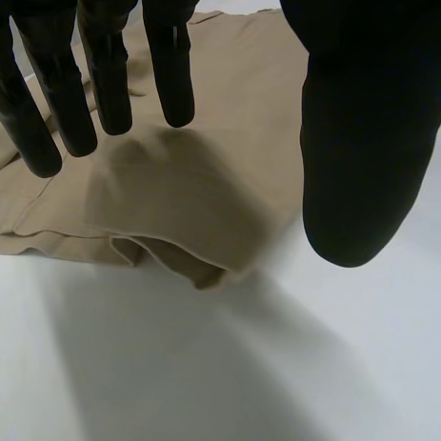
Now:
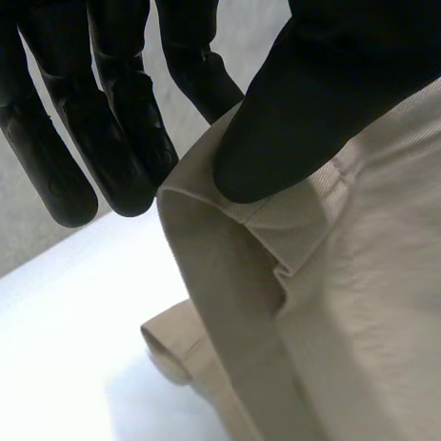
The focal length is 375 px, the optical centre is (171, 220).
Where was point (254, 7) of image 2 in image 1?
out of view
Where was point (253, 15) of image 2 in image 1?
out of view
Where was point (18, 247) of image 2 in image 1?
out of view
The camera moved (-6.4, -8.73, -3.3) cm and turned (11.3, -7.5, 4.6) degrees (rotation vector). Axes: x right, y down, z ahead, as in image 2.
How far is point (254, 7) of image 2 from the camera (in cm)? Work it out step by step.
Same point in image 1: out of view, so can't triangulate
Depth: about 80.9 cm
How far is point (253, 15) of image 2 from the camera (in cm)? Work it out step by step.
Same point in image 1: out of view, so can't triangulate
Depth: about 81.3 cm
